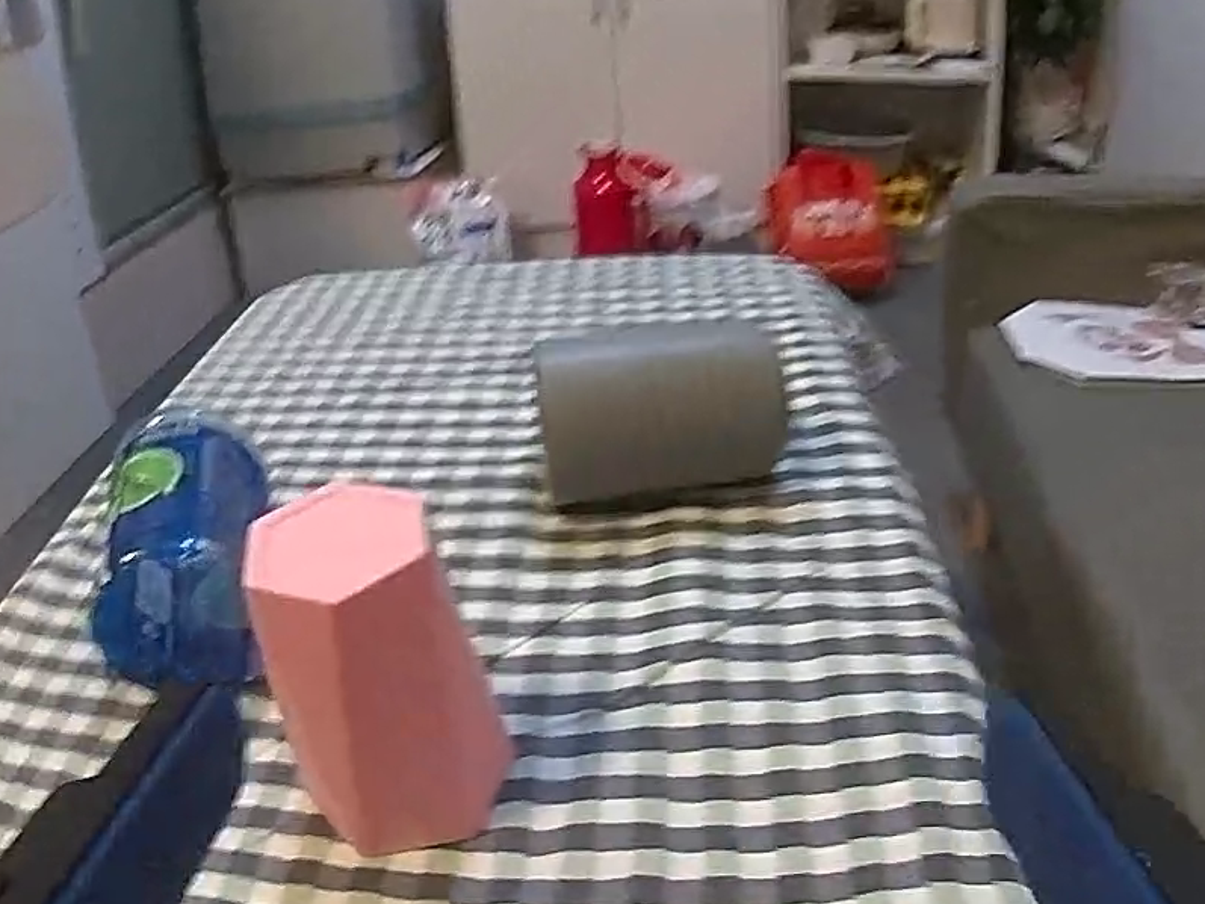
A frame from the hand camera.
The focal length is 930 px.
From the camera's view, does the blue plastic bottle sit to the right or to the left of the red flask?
Left.
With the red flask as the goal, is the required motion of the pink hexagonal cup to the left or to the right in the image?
Right.
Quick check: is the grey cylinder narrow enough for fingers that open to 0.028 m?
No.
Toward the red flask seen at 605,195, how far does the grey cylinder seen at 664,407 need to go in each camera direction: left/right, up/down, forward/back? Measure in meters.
0.041 m to the left, 0.402 m up and 1.278 m forward.
